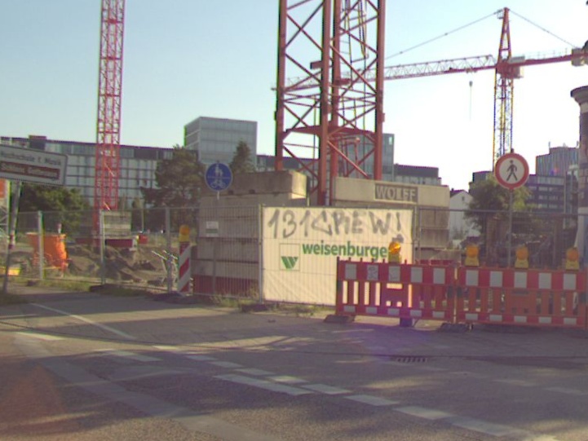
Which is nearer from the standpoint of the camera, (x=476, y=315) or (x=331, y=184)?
(x=476, y=315)

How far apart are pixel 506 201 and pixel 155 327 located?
46.1m

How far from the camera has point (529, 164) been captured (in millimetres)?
12987

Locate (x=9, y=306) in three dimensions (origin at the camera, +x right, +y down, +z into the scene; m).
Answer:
(-5.36, 1.61, 17.32)

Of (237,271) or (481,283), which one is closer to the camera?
(481,283)

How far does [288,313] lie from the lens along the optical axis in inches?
599

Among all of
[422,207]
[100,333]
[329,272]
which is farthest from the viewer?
[422,207]

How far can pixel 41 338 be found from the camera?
12012 millimetres

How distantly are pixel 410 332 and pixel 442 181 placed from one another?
32.1ft

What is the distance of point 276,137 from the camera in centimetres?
2189

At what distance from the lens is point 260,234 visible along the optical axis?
1944 centimetres

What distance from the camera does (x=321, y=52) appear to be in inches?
806

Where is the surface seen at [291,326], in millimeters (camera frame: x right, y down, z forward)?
(5, 1643, 13318)

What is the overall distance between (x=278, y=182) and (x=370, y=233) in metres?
4.85

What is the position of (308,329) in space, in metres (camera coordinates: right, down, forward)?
(0.27, 1.66, 12.95)

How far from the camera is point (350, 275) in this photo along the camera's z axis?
556 inches

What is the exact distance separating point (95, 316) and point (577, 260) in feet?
30.9

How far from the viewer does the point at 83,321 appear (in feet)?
47.8

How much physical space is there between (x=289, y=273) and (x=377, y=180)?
4591mm

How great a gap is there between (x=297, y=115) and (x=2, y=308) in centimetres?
894

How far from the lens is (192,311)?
51.9ft

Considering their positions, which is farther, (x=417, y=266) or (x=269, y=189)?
(x=269, y=189)

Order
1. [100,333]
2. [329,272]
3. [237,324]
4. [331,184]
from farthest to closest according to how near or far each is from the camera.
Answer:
1. [331,184]
2. [329,272]
3. [237,324]
4. [100,333]
